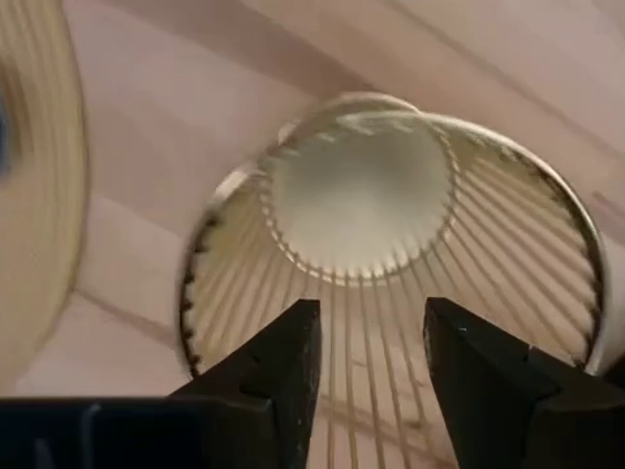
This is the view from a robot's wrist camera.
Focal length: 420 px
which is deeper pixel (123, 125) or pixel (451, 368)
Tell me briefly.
That would be pixel (123, 125).
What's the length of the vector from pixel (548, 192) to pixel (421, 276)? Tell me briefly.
The distance is about 2.5 inches.
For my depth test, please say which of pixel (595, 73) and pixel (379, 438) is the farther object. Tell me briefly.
Pixel (379, 438) sits farther back.
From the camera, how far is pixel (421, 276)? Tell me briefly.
That's 7.2 inches.
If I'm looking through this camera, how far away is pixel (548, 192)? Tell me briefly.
It's about 6.6 inches away.
